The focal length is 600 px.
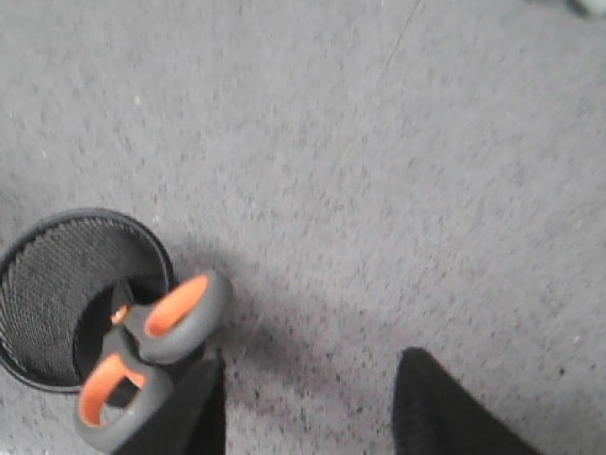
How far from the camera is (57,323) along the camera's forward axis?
346 mm

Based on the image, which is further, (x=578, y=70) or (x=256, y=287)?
(x=578, y=70)

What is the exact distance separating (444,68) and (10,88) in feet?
1.044

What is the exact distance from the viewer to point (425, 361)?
4.09 inches

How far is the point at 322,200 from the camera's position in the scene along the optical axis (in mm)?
407

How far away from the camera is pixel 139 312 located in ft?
0.859

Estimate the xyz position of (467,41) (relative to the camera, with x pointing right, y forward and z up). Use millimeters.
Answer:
(122, 450, 138)

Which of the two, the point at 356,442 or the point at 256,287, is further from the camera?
the point at 256,287

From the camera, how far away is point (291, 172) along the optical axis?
1.366ft

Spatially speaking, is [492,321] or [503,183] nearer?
[492,321]

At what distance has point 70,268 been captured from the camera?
33.5 centimetres

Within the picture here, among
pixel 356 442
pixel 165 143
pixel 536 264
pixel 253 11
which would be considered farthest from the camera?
pixel 253 11

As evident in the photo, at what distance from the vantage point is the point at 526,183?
404 mm

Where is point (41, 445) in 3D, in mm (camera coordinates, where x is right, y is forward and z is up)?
(-152, 354, -127)

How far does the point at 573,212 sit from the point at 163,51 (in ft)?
1.029

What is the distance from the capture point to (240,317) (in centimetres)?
37.8

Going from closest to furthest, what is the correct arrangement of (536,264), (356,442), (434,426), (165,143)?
1. (434,426)
2. (356,442)
3. (536,264)
4. (165,143)

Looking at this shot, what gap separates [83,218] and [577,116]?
33.1 centimetres

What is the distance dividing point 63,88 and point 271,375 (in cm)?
26.2

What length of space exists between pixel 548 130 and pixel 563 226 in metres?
0.072

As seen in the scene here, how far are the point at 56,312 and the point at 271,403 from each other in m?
0.134

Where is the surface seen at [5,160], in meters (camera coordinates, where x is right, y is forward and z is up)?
(-0.207, 0.428, 0.046)

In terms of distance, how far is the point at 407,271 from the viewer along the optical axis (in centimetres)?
38.4
